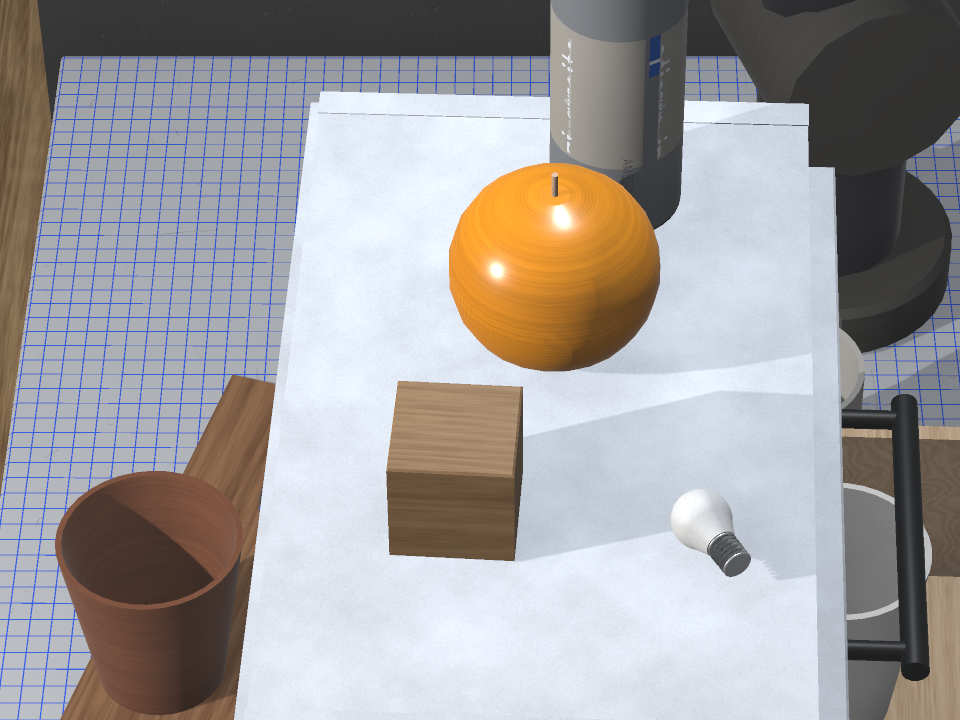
The camera sees the cup seen at [147, 564] at a depth of 6.2 feet.
Along the camera's viewing axis, pixel [212, 489] is 6.0 feet out.
From the camera's viewpoint, the farther of pixel [187, 383] and the block seen at [455, 470] is pixel [187, 383].
Measured from the camera, pixel [540, 80] sits behind pixel [400, 515] by 2.7 feet.
The depth of the bulb seen at [709, 529] is 4.5 feet.
Pixel [537, 251] appears at a camera distance of 4.6 feet.
Along the camera's viewing axis, pixel [268, 402] is 6.6 feet out.
Relative to the camera, pixel [660, 103] sits at a depth of 4.8 feet.
